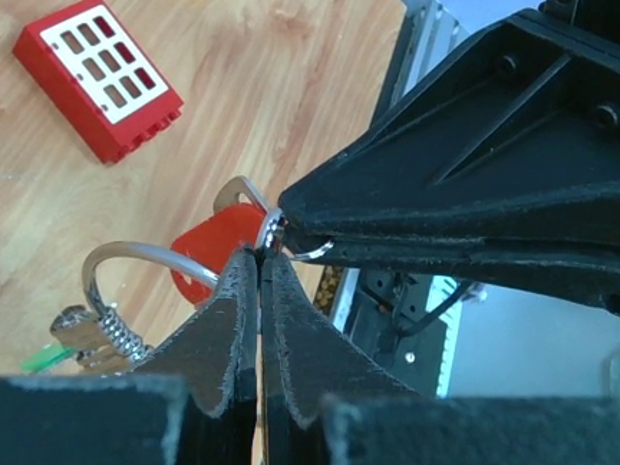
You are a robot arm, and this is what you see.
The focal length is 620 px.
If the arm picks up objects in order from the right of the image to the left, which does it grab first, the red tag seen at (211,241) or the small red block seen at (96,75)?
the red tag

If a robot mixed up left and right and fetched what it thought was the left one of the small red block seen at (96,75) and the red tag seen at (211,241) in this image, which would it bring, the red tag seen at (211,241) or the small red block seen at (96,75)?
the red tag

If you swept your eyes up from the bottom edge of the picture, which of the red tag seen at (211,241) or the small red block seen at (96,75) would you come to first?
the red tag

